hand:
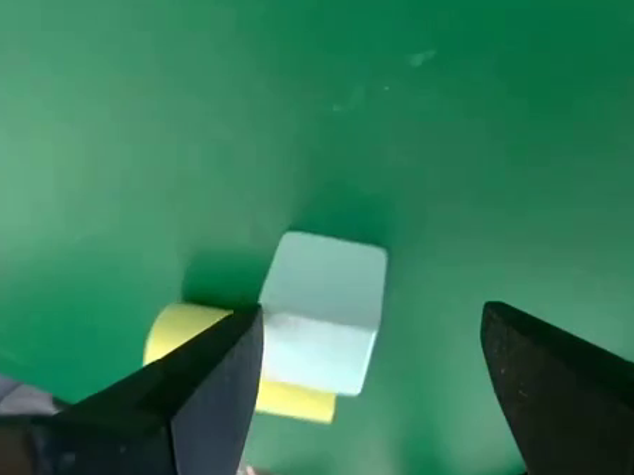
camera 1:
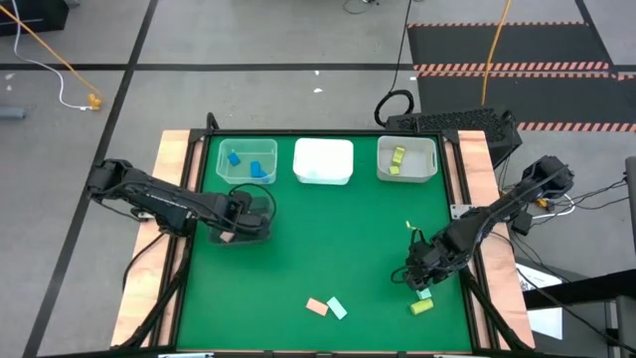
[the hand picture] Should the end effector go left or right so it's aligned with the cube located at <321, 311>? left
